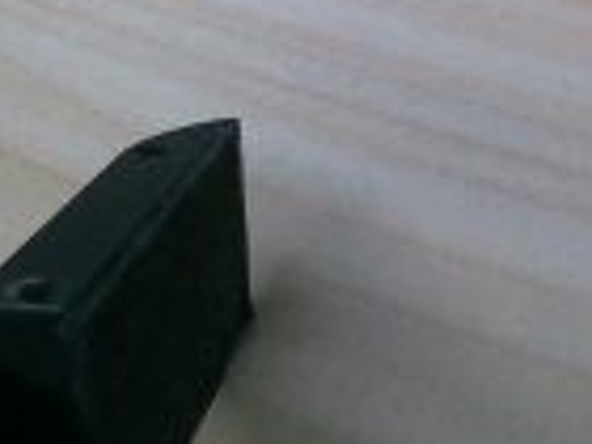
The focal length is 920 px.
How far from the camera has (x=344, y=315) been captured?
0.107 meters

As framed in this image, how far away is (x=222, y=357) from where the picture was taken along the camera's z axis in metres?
0.100

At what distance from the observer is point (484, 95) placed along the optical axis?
0.114 metres

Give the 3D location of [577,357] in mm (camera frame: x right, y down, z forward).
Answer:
(31, 15, 99)

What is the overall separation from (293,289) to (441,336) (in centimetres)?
1.8

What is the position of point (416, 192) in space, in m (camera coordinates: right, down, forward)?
(0.015, -0.004, 0.111)

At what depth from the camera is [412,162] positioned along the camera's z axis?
11.2 centimetres

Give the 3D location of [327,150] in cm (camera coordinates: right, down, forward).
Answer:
(0.4, -0.9, 11.5)

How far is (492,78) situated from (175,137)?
45mm

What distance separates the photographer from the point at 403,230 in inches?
4.29

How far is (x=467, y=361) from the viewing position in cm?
10.1

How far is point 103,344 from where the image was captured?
2.69 inches

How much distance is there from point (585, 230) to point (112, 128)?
0.060 meters

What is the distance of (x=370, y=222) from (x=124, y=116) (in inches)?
1.38

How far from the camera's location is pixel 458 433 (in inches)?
3.89

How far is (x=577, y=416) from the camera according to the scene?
0.097 metres
